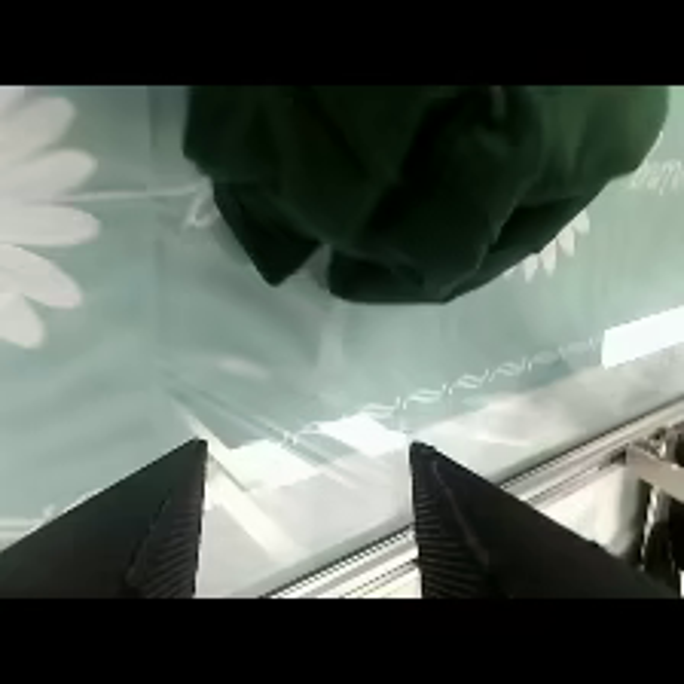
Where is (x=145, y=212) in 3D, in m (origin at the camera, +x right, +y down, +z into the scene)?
(-0.062, -0.051, 0.264)

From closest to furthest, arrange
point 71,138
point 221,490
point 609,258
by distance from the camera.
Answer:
1. point 71,138
2. point 221,490
3. point 609,258

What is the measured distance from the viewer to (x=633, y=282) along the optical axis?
489 mm

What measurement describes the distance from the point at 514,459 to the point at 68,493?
0.275 m

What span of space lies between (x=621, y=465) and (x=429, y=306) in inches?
9.71

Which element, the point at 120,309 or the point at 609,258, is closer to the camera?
the point at 120,309

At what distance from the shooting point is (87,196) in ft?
0.818

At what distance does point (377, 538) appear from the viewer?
14.91 inches

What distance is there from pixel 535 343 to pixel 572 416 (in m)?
0.074

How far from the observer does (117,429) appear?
0.273m

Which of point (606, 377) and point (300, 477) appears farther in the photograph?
point (606, 377)

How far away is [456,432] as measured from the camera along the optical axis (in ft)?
1.321

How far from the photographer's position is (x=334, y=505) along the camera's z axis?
1.162ft

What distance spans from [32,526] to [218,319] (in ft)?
0.335

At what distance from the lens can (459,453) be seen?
40.8 centimetres

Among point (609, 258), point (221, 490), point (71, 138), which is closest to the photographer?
point (71, 138)

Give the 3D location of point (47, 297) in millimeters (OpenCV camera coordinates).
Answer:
(-91, -19, 247)

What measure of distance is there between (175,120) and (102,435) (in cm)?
11.8

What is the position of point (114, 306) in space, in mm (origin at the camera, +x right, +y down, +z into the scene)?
(-73, -17, 262)

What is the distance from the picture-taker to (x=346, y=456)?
1.155 ft

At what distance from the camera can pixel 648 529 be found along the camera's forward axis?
56.9cm

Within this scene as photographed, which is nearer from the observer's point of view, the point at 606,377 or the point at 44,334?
the point at 44,334
